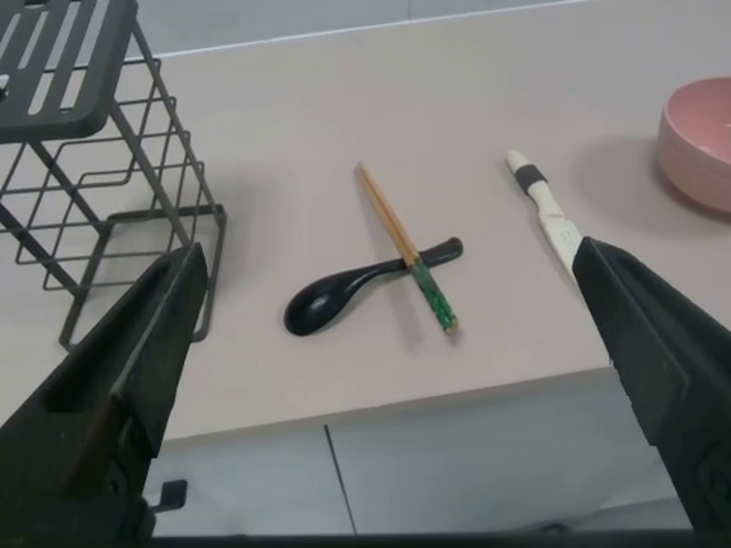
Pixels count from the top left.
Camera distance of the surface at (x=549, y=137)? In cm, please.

about 55.6cm

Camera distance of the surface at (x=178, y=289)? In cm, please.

about 10.9cm

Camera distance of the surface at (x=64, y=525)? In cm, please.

about 6.1cm

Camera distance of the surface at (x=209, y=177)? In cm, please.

about 53.1cm

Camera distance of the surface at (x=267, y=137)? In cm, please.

about 57.7cm

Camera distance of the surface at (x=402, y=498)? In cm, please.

about 61.0cm

